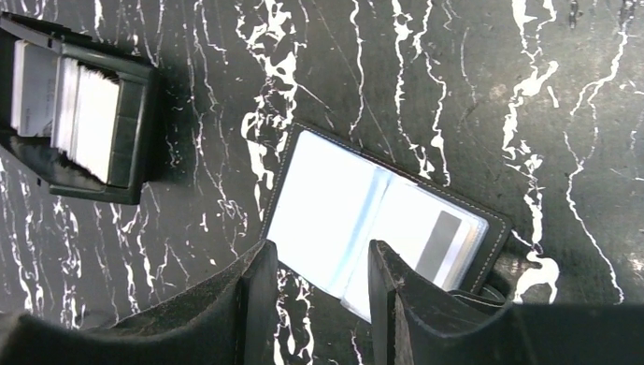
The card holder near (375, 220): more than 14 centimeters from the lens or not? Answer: yes
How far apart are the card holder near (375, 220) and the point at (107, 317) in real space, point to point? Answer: 36.7 centimeters
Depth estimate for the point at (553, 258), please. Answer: 20.5 centimeters
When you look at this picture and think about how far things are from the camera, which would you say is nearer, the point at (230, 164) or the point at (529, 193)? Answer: the point at (529, 193)
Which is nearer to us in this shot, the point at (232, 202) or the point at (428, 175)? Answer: the point at (428, 175)
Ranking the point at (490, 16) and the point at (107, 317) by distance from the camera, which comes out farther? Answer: the point at (107, 317)
